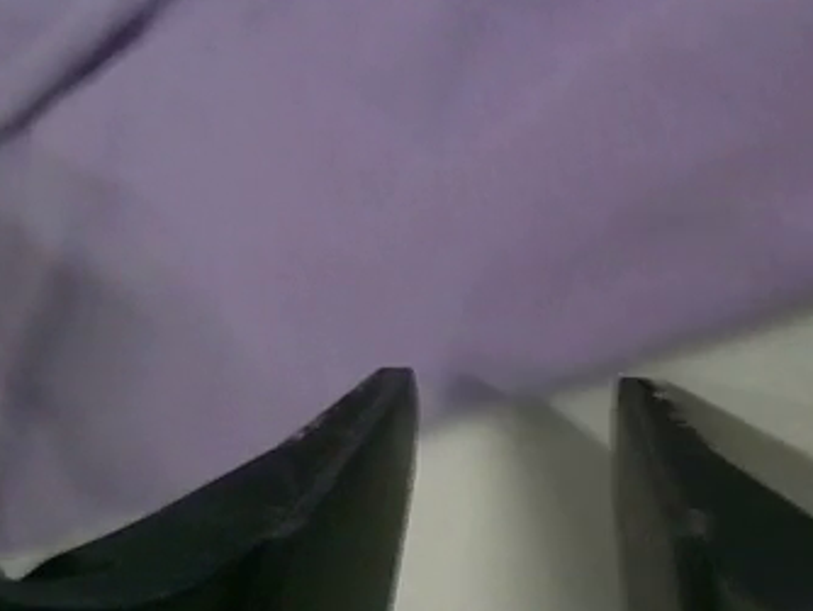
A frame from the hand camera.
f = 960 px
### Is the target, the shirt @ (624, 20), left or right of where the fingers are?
right

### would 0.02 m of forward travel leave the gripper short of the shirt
yep

